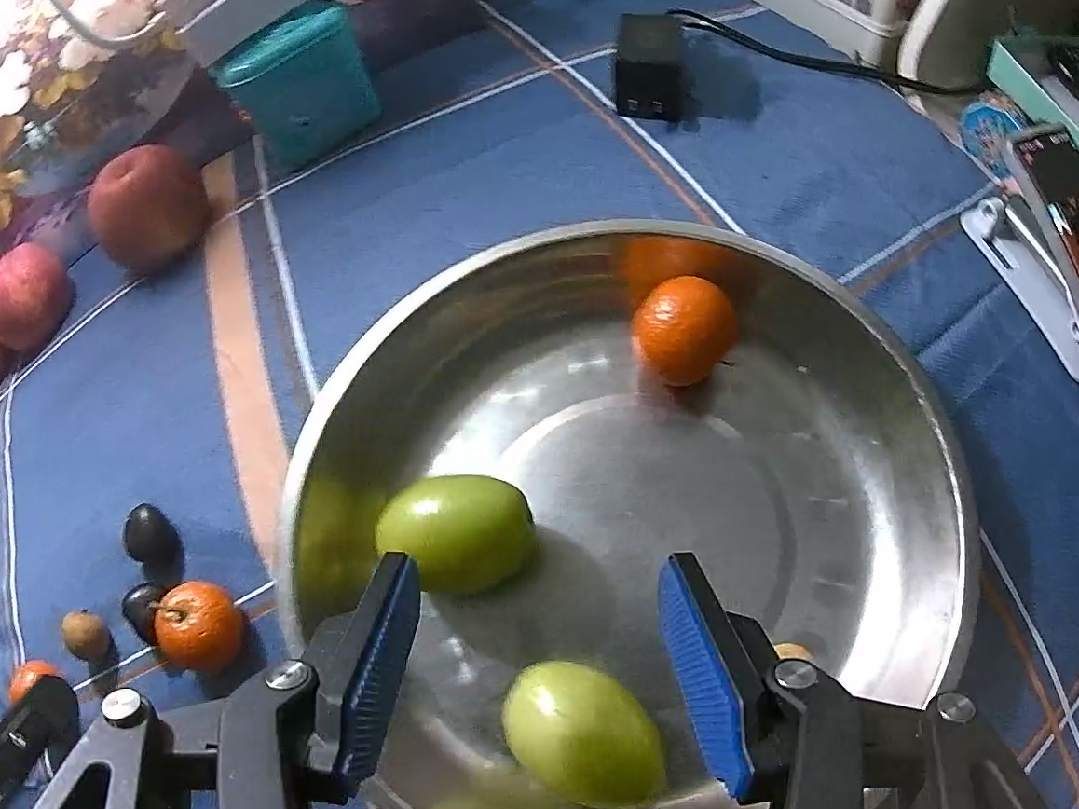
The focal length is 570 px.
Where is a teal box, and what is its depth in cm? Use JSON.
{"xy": [300, 79], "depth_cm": 26.0}
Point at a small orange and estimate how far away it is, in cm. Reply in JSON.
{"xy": [683, 328], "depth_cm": 18.8}
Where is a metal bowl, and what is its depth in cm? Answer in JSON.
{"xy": [812, 471], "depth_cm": 19.3}
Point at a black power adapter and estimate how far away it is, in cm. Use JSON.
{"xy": [652, 46], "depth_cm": 25.5}
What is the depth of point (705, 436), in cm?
20.6
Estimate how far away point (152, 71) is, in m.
0.265
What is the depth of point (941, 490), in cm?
15.6
